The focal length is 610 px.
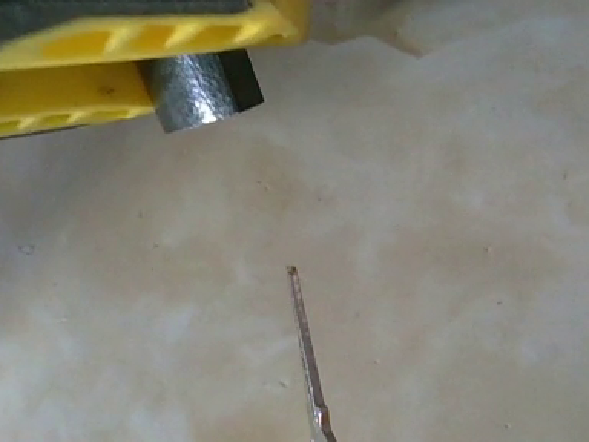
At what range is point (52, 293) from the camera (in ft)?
0.599

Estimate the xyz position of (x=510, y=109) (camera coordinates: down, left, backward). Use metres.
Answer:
(-0.024, -0.046, -0.128)

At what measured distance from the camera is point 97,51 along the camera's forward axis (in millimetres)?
93

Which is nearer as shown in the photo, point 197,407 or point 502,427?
point 502,427

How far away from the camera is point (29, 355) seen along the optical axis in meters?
0.179

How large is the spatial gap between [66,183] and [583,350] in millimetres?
158

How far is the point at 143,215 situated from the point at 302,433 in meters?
0.079

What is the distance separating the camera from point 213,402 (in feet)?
0.465

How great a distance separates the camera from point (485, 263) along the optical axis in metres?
0.120

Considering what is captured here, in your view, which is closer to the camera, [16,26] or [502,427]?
[16,26]

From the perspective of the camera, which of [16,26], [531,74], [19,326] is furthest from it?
[19,326]

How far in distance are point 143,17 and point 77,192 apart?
12.0 centimetres

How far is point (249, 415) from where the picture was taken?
136 millimetres

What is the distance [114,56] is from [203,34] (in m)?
0.014

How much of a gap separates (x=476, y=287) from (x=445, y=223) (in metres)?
0.016

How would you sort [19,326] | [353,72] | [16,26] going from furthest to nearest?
[19,326], [353,72], [16,26]

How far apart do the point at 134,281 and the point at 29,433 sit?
5.3 cm

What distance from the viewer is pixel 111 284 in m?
0.172

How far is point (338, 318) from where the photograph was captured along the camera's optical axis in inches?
5.22

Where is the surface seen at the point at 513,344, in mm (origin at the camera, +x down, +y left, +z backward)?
(24, -42, -112)

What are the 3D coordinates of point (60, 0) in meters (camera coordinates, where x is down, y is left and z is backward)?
(-0.026, 0.027, -0.074)

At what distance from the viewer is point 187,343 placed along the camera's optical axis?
5.96 inches
